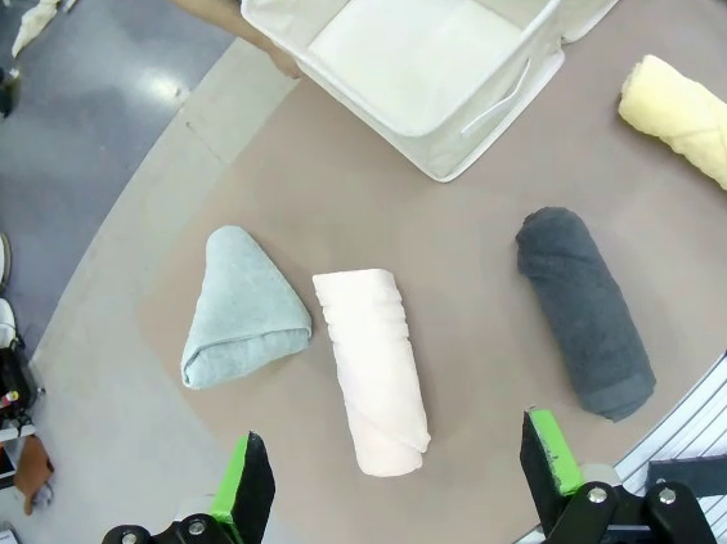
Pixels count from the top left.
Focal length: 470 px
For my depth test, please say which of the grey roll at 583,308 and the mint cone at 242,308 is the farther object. The mint cone
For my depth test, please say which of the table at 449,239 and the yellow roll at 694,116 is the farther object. The table
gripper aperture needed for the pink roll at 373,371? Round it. About 8 centimeters
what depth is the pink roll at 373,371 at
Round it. About 46 centimeters
